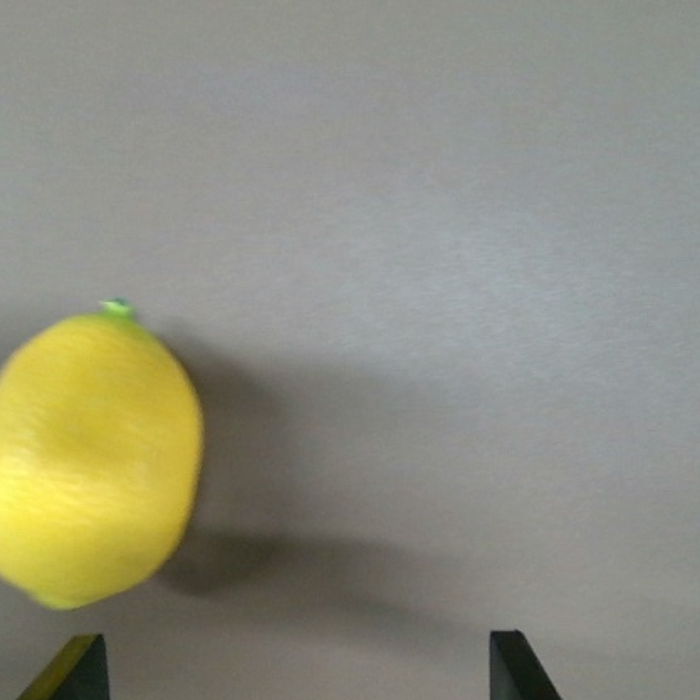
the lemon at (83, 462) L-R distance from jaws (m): 0.056 to the left
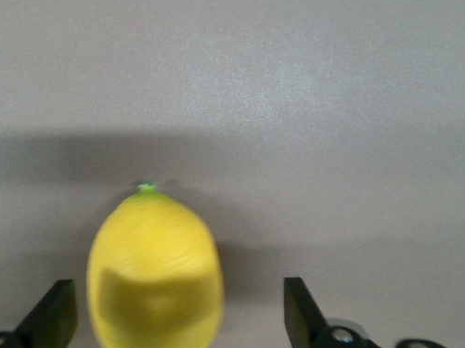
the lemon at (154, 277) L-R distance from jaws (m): 0.011 to the left
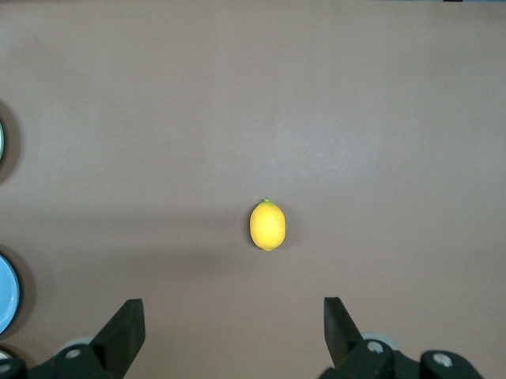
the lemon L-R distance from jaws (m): 0.036 to the right
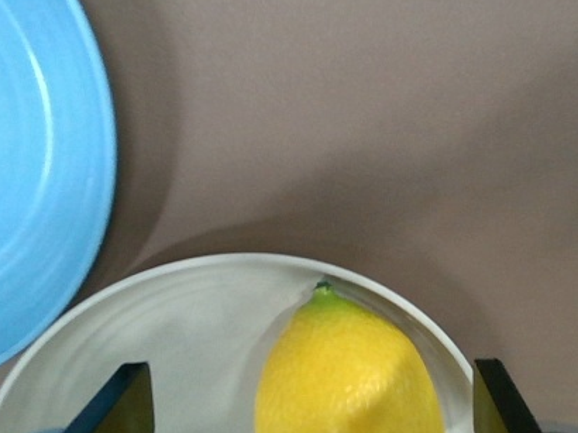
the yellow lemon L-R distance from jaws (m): 0.010 to the right
